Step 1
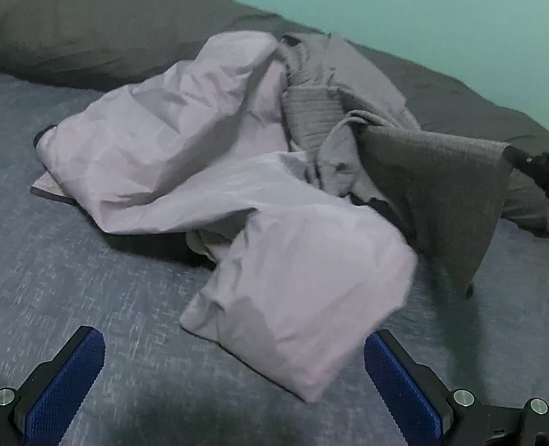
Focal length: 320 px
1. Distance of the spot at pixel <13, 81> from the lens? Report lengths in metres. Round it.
roughly 0.45m
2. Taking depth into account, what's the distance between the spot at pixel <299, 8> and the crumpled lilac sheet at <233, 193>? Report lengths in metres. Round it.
roughly 0.65m
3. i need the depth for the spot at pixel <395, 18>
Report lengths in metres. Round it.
roughly 0.66m
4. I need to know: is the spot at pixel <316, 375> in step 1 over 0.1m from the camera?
yes
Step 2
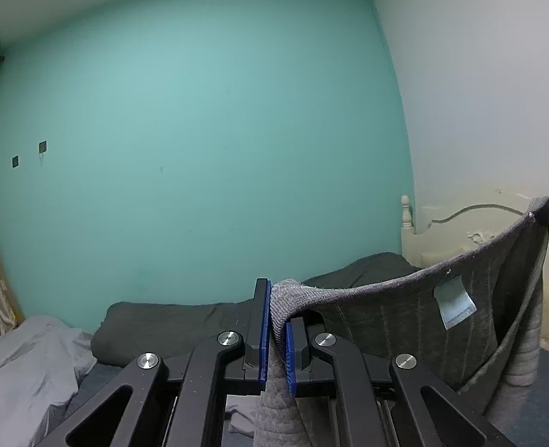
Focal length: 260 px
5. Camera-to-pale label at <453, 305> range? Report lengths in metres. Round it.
roughly 0.15m
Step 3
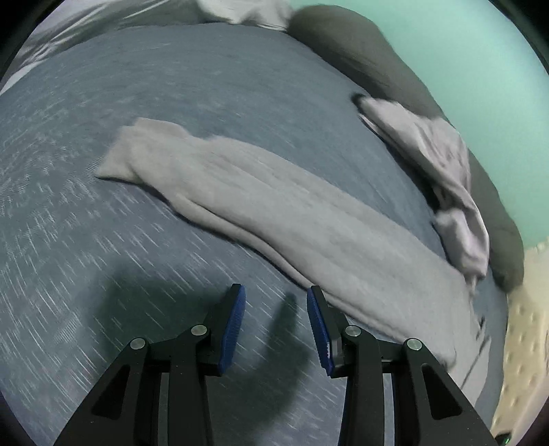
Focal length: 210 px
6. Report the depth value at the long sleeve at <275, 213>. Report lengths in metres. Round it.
roughly 0.14m
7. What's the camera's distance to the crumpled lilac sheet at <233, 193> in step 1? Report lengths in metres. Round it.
roughly 0.28m
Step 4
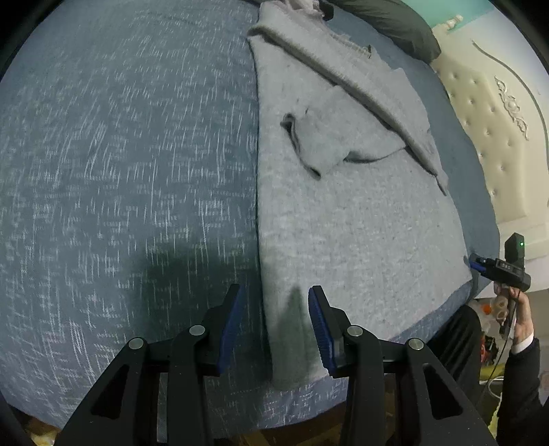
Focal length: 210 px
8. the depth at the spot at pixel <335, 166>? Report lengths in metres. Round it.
roughly 0.21m
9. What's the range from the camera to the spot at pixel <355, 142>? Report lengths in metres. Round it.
roughly 0.23m
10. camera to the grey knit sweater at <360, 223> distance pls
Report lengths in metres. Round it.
roughly 0.22m
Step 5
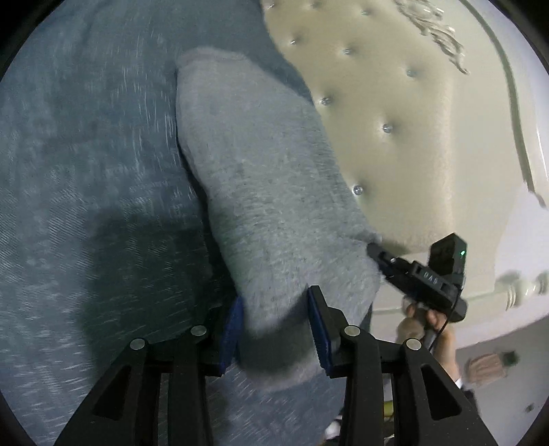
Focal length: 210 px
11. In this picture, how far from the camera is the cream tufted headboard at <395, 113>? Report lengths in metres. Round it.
roughly 0.30m
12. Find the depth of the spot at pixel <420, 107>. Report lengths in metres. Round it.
roughly 0.28m
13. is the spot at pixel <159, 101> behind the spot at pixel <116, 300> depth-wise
yes
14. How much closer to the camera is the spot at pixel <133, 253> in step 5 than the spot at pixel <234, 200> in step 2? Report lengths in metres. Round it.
1.21m
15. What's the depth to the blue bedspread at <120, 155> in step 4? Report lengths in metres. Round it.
roughly 0.13m
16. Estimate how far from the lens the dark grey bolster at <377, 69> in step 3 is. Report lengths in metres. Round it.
roughly 0.47m
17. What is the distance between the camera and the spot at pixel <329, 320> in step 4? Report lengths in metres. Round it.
roughly 0.09m
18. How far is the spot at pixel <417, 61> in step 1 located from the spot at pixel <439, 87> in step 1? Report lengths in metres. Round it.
roughly 0.13m
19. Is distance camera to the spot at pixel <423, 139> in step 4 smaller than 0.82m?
yes
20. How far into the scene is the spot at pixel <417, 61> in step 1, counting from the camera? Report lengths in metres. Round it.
roughly 0.73m
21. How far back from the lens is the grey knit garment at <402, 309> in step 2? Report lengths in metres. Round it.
roughly 0.15m
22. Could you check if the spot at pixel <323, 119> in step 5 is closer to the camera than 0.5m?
yes
